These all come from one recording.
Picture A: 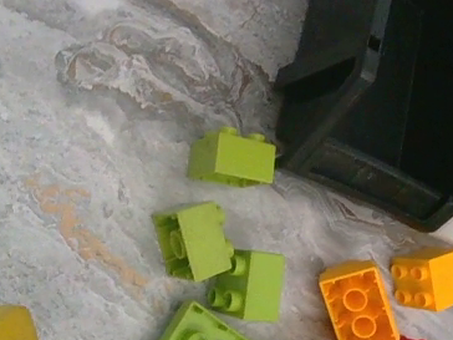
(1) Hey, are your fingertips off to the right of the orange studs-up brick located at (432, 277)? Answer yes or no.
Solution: No.
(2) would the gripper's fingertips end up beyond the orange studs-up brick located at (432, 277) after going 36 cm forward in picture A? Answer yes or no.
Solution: Yes.
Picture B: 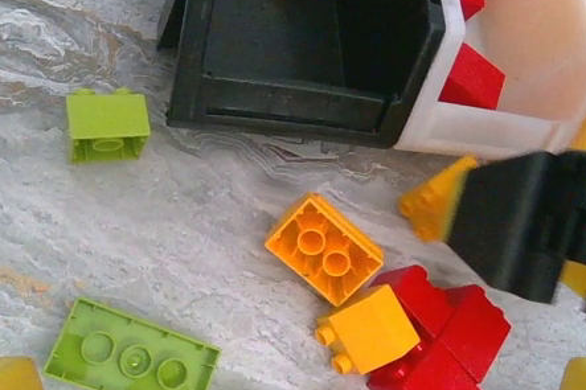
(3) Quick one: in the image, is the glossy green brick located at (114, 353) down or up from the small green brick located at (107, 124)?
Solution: down
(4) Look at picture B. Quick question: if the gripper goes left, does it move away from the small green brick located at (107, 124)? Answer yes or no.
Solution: No.
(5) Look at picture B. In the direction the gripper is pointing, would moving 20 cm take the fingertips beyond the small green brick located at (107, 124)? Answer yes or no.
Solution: Yes.
